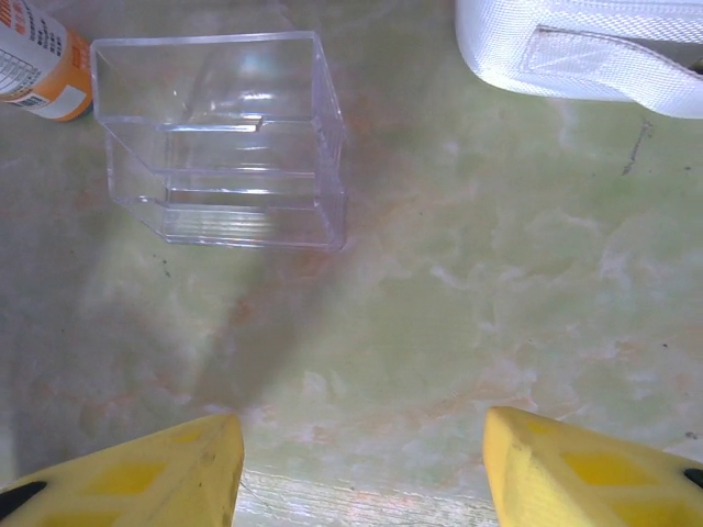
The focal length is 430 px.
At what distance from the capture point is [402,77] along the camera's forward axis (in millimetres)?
220

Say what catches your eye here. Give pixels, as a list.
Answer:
- clear plastic box [220, 154]

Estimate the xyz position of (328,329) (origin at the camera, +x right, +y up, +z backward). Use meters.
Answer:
(-0.013, -0.035, -0.225)

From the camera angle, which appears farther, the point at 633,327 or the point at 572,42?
the point at 633,327

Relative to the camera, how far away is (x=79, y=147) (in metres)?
0.256

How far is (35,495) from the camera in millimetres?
61

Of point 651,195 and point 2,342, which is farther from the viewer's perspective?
point 2,342

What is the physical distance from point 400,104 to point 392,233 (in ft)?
0.218

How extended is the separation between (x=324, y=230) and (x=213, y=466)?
15.9 cm

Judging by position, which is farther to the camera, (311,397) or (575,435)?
(311,397)

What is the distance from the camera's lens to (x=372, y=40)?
0.223m

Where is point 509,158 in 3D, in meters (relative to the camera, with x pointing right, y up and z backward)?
(0.076, 0.052, -0.209)

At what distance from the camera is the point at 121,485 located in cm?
7.1

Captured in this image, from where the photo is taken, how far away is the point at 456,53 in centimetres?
21.5

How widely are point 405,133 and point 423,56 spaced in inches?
1.60

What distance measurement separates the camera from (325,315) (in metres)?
0.226

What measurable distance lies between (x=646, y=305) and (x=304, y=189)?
0.176m

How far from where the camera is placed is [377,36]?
22.3 centimetres
